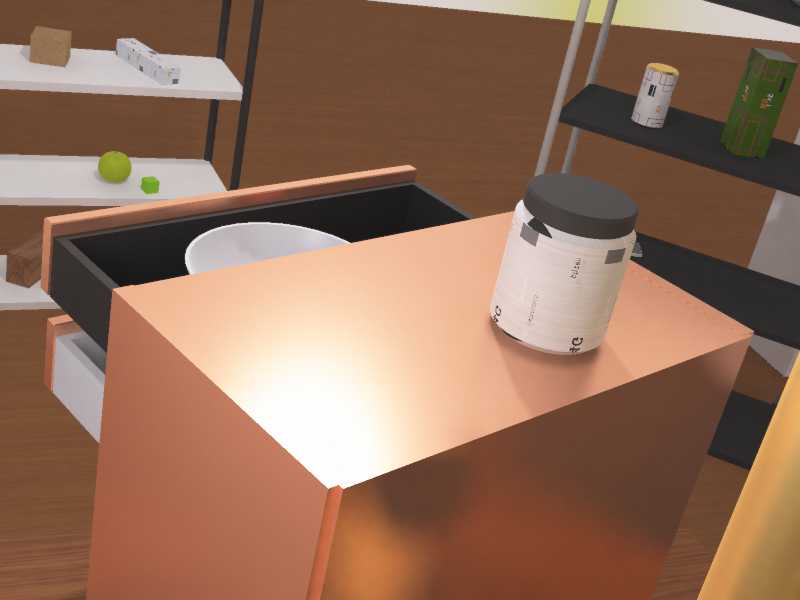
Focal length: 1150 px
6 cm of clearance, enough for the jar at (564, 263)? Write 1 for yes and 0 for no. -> 0
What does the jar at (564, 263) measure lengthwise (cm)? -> 12.5 cm
